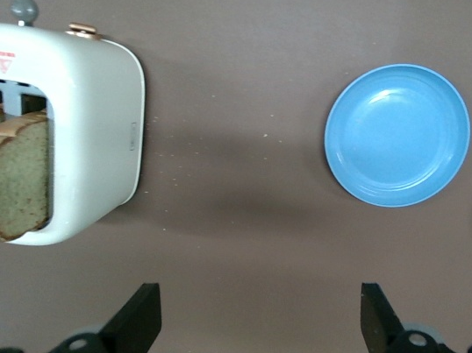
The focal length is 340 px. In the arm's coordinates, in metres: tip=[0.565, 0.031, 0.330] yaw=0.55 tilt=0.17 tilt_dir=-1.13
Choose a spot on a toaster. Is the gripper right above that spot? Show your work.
Toaster: pixel (75, 74)
Spot straight below the gripper: (280, 145)
Gap right in the picture ≈ -0.190 m
Gap up in the picture ≈ 0.104 m
Picture right, in the arm's axes = (cos(yaw), sin(yaw)) = (cos(0.55), sin(0.55)) = (0.853, 0.523)
Picture up, in the arm's axes = (-sin(yaw), cos(yaw)) = (-0.523, 0.853)
Move = gap right × picture right + gap up × picture up = -0.190 × (0.853, 0.523) + 0.104 × (-0.523, 0.853) = (-0.216, -0.011) m
Target = tip + move = (0.565, 0.031) + (-0.216, -0.011) = (0.349, 0.020) m
Length of the move = √((-0.216)² + (-0.011)²) = 0.216 m
Lined up (within 0.02 m)? 0.216 ≥ 0.02, so no
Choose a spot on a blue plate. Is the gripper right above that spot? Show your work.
Blue plate: pixel (396, 140)
Spot straight below the gripper: (280, 145)
Gap right in the picture ≈ 0.167 m
Gap up in the picture ≈ 0.006 m
Picture right, in the arm's axes = (cos(yaw), sin(yaw)) = (cos(0.55), sin(0.55)) = (0.853, 0.523)
Picture up, in the arm's axes = (-sin(yaw), cos(yaw)) = (-0.523, 0.853)
Move = gap right × picture right + gap up × picture up = 0.167 × (0.853, 0.523) + 0.006 × (-0.523, 0.853) = (0.139, 0.092) m
Target = tip + move = (0.565, 0.031) + (0.139, 0.092) = (0.704, 0.123) m
Length of the move = √(0.139² + 0.092²) = 0.167 m
Lined up (within 0.02 m)? 0.167 ≥ 0.02, so no
